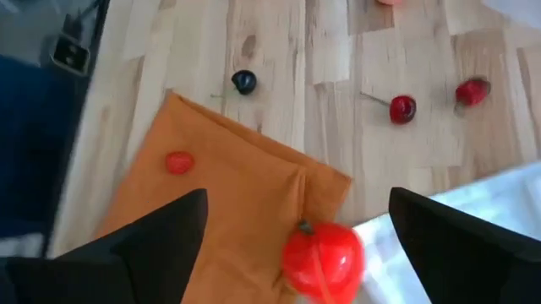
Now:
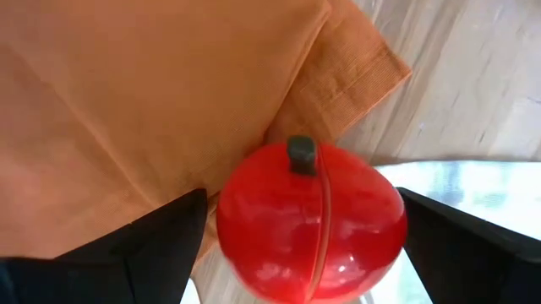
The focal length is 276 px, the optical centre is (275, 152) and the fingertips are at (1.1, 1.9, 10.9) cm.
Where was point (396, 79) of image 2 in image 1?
[347, 184]
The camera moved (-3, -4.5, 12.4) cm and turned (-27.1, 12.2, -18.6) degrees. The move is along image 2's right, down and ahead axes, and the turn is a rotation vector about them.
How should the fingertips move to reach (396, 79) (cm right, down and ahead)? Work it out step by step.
Match in image 1: (347, 184)
Lens distortion: small
Without the rotation = (347, 184) rotated by (27.1, -12.2, 18.6) degrees = (296, 65)
Parallax in x = 296 − 396 = -100 px
Pixels from centre = 296 − 275 = 21 px
Depth = (focal length × move right − pixels from centre × move ahead) / parallax = (276 × (-3) − 21 × 12.4) / (-100) = (-828 − 260.4) / (-100) = -1088.4 / (-100) = 10.9 cm
Right of the camera = (x − centre x) × depth / focal length = (396 − 275) × 10.9 / 276 = 4.8 cm
Down from the camera = (y − centre y) × depth / focal length = (79 − 152) × 10.9 / 276 = -2.9 cm
Offset = (right, down, depth) − fingertips = (4.8, -2.9, 10.9) − (1.1, 1.9, 10.9) = (3.7, -4.8, 0.0) cm
Would closing now pinch that exact spot? no
